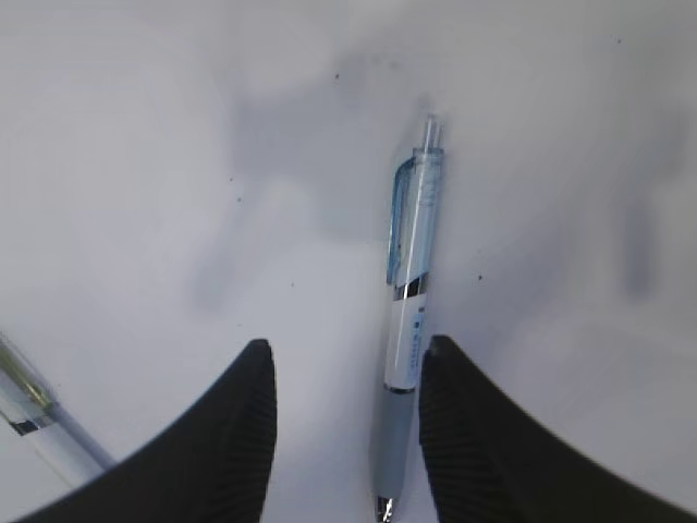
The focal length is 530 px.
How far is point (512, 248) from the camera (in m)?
0.192
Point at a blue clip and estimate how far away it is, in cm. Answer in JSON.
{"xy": [400, 187], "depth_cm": 18.6}
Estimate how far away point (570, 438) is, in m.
0.197
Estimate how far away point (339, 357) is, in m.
0.199
